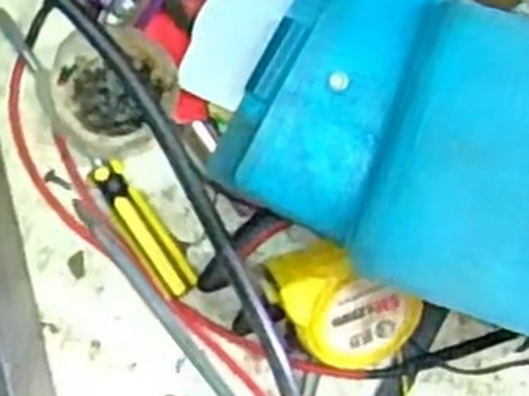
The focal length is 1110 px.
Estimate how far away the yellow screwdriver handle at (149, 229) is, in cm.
56.8
